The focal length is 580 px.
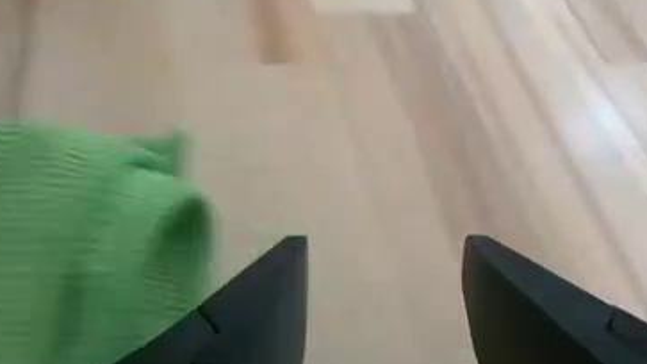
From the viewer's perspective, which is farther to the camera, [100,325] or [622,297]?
[622,297]

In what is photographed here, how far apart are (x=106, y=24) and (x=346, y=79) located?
0.266 feet

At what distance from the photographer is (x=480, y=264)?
9.6 centimetres

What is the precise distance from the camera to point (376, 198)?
166mm

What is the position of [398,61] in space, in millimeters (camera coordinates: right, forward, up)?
(26, 202, 42)

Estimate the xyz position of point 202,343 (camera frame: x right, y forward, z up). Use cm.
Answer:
(-1.4, 6.7, -1.8)

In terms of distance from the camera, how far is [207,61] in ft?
0.615

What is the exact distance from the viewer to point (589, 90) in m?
0.210

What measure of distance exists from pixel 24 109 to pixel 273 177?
0.073m

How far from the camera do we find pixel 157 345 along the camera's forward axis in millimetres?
67

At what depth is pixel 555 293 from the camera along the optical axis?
0.081 m

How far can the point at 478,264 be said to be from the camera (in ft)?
0.320

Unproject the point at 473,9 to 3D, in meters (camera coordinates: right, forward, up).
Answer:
(0.060, 0.227, 0.069)

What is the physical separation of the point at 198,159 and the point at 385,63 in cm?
7.5

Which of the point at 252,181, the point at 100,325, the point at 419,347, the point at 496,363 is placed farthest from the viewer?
the point at 252,181

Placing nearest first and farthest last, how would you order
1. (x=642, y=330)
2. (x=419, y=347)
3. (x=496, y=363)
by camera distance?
(x=642, y=330), (x=496, y=363), (x=419, y=347)

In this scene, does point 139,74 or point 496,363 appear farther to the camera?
point 139,74

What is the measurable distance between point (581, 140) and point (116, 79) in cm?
15.2

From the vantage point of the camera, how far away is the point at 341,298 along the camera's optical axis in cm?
14.6

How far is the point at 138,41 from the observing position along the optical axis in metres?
0.188

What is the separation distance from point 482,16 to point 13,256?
18.2cm

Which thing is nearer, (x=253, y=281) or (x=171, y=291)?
(x=253, y=281)

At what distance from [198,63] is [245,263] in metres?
0.073
